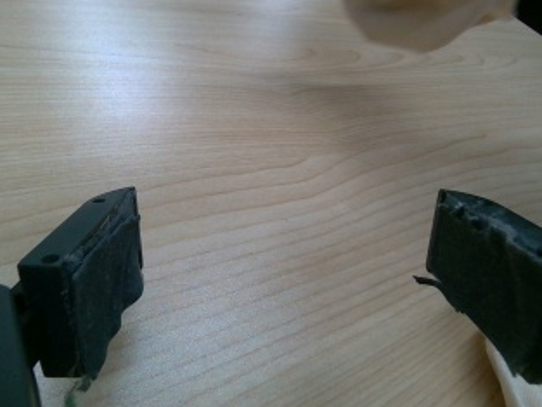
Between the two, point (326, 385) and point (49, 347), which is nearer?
point (49, 347)

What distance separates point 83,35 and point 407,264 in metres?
0.189

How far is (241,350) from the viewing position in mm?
113

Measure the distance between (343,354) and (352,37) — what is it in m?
0.252

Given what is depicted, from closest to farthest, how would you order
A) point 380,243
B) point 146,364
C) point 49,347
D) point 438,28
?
1. point 49,347
2. point 146,364
3. point 380,243
4. point 438,28

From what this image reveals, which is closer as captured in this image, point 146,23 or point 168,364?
point 168,364

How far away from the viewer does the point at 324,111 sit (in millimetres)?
215

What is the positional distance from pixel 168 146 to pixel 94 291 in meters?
0.096

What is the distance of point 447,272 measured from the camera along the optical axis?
91 mm

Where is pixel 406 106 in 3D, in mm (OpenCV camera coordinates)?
(88, -64, 252)

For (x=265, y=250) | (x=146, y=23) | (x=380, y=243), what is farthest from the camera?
(x=146, y=23)

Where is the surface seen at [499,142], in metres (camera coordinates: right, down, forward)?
(0.156, -0.041, 0.266)

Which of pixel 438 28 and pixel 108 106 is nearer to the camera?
pixel 108 106

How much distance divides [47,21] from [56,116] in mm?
73

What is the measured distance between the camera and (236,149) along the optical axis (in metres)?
0.169

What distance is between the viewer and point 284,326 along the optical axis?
0.405 ft

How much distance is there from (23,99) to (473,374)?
0.657 ft

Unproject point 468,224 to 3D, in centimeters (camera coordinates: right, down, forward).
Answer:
(4.2, 0.4, 8.3)

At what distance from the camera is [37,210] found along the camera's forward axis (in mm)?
118

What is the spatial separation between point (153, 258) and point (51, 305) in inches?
2.39

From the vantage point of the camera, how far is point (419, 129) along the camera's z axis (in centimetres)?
24.0

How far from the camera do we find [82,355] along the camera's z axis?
0.214 feet

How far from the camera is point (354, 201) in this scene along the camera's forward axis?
175mm
